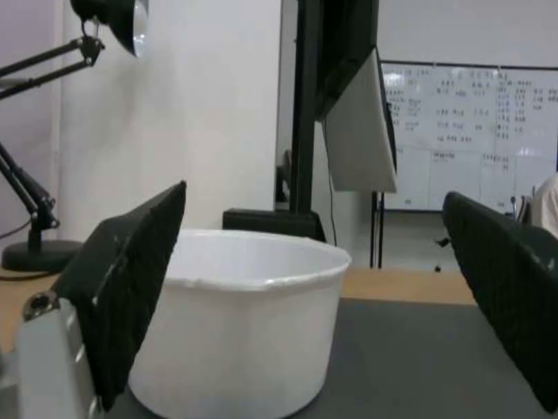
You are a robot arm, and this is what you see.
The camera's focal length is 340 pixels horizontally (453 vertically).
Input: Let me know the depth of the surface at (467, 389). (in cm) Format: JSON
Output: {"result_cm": 32.9}
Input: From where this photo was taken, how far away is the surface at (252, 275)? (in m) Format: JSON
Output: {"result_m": 0.437}
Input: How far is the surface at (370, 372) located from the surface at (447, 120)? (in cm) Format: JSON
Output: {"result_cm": 290.5}
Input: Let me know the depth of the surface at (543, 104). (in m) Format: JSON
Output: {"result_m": 2.819}
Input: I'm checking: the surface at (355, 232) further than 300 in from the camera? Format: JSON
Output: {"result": false}
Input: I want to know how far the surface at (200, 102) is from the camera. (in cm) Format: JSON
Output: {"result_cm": 85.0}
